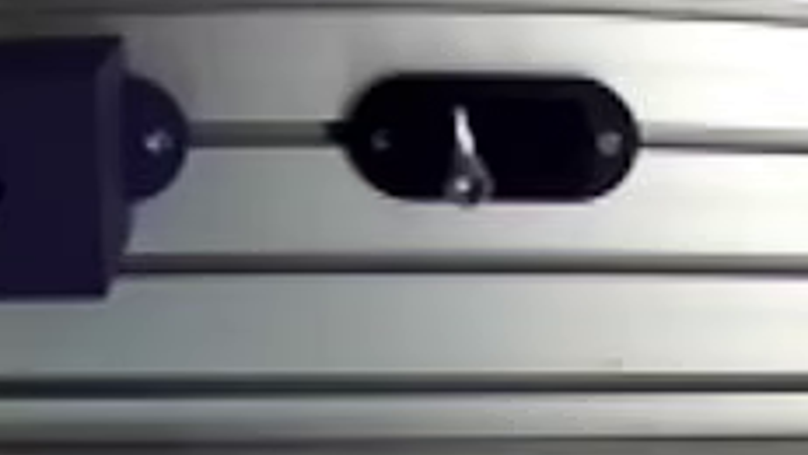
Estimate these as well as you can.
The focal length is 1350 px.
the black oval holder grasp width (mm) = 45
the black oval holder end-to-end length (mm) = 110
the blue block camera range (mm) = 414
